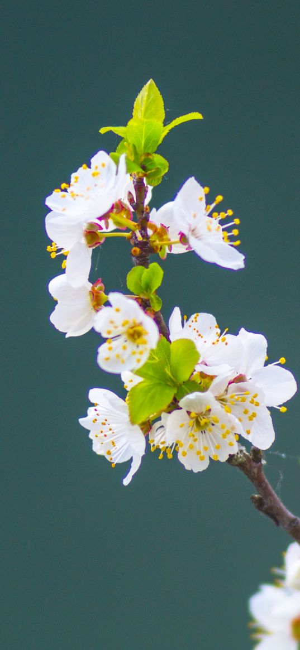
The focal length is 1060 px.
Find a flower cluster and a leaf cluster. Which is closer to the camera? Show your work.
Flower cluster: pixel (133, 328), depth: about 27.2 cm
Leaf cluster: pixel (146, 135), depth: about 30.0 cm
Comparison: 27.2 < 30.0
Answer: flower cluster
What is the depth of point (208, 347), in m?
0.298
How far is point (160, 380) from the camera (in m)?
0.283
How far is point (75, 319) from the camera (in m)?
0.307
